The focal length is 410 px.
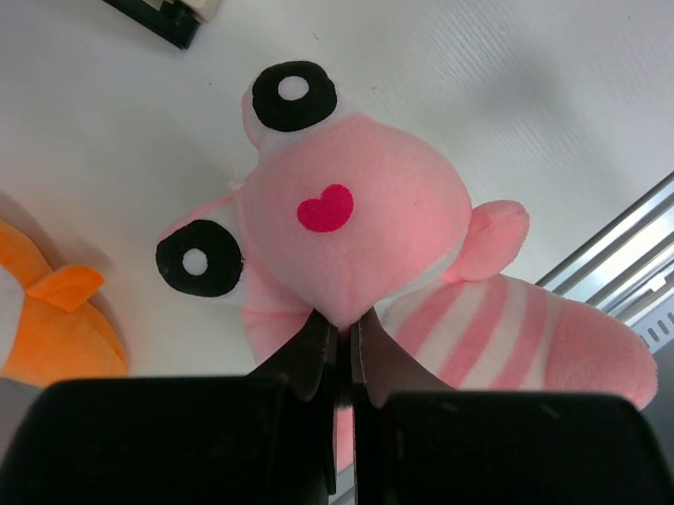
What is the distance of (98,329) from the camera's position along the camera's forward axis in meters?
0.309

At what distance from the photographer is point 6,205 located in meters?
0.316

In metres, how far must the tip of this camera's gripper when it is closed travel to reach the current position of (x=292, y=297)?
0.023

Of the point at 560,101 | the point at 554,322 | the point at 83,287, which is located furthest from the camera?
the point at 560,101

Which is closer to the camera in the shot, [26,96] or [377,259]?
[377,259]

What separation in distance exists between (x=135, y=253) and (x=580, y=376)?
12.50 inches

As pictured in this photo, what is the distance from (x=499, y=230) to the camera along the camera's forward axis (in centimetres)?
14.4

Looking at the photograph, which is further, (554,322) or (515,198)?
(515,198)

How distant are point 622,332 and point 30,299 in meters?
0.336

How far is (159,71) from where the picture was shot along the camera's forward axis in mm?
300

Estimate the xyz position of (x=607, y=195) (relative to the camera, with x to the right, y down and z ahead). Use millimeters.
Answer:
(225, -49, 346)

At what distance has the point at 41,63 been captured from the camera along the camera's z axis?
293 mm

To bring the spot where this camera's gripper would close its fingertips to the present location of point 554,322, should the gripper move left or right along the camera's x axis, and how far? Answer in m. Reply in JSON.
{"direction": "right", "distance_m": 0.077}

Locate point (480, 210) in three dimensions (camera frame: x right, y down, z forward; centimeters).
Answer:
(4.9, -1.5, 14.5)

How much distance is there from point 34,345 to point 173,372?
11.3 cm

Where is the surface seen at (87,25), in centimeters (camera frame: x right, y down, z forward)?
(-18.1, -16.2, 28.9)

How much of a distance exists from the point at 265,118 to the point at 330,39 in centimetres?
20.4

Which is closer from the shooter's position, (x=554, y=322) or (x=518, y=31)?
(x=554, y=322)

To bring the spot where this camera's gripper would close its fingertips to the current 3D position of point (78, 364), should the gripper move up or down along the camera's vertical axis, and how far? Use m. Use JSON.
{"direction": "down", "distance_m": 0.062}

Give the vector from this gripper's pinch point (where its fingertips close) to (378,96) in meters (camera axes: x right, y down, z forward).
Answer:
(0.027, -0.139, 0.165)

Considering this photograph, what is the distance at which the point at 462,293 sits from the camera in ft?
0.503

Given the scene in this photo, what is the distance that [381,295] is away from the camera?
12.2 centimetres

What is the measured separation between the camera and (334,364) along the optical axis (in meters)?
0.086

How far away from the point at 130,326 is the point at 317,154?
0.298 meters

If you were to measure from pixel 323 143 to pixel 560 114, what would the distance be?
0.282 metres

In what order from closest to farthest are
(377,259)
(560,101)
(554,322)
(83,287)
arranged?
(377,259), (554,322), (83,287), (560,101)

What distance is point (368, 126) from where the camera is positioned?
0.421 ft
